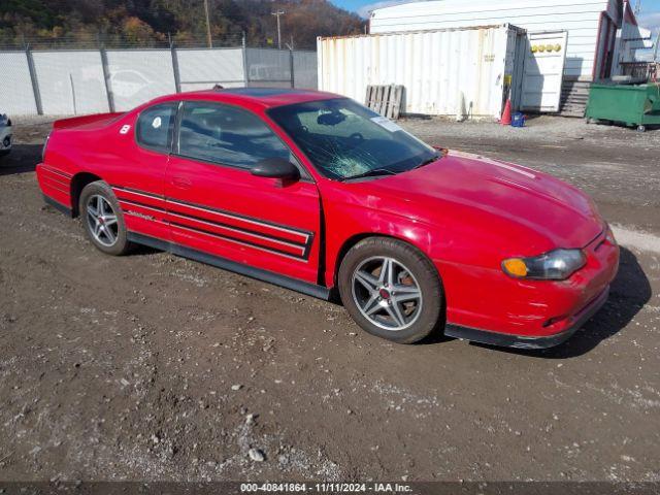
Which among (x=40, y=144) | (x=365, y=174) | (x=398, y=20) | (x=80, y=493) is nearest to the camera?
(x=80, y=493)

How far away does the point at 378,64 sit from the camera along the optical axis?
16.8 meters

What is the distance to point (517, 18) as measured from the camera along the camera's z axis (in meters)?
19.4

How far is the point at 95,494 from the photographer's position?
222cm

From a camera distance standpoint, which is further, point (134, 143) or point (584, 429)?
point (134, 143)

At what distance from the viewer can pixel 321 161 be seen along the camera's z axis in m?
3.48

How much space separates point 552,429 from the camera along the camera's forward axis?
2559mm

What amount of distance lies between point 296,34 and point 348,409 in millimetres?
76304

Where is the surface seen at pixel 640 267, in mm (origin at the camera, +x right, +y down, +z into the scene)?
(2683, 174, 4441)

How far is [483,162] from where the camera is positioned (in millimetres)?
4051

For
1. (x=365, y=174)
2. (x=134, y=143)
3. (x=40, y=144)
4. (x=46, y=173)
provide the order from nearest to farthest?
1. (x=365, y=174)
2. (x=134, y=143)
3. (x=46, y=173)
4. (x=40, y=144)

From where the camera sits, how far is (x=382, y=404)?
277cm

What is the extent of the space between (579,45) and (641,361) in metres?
19.5

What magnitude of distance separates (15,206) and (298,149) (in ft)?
16.0

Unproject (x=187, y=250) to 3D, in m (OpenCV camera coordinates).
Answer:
(-1.16, 0.02, 4.18)

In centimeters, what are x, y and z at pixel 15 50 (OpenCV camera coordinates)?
(-1148, -722, 1881)

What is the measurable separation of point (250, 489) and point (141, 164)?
2.90m

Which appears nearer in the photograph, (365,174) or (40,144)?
(365,174)

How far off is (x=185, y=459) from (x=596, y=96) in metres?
14.6

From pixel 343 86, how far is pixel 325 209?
50.4 ft

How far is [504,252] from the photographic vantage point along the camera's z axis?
2.81 meters

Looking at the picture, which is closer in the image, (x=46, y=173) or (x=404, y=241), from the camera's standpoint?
(x=404, y=241)

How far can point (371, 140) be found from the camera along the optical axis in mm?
3934
